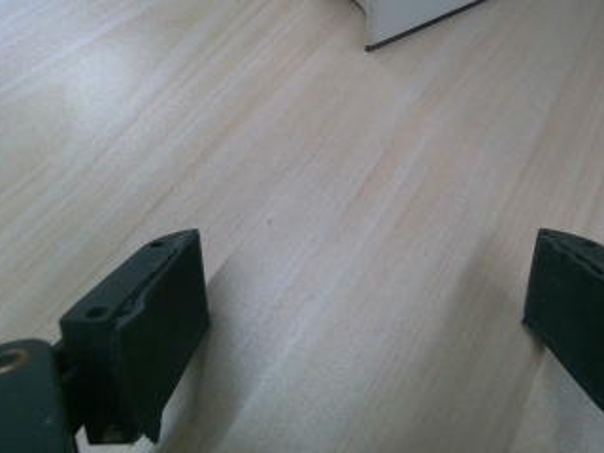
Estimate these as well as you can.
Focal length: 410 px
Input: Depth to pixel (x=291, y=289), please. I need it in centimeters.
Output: ~10.8 cm
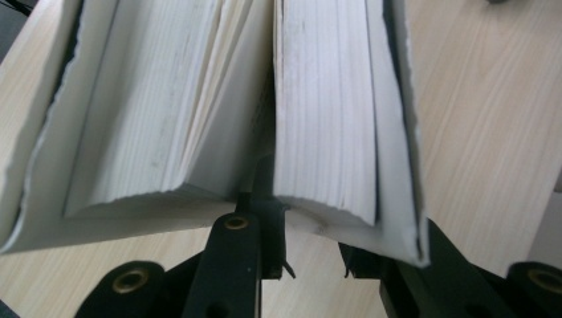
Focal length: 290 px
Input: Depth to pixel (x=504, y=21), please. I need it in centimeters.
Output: ~23.6 cm
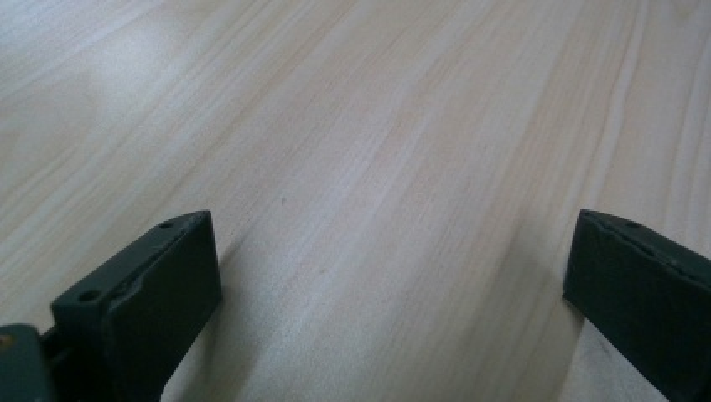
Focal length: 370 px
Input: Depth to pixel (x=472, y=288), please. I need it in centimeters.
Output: ~9.8 cm
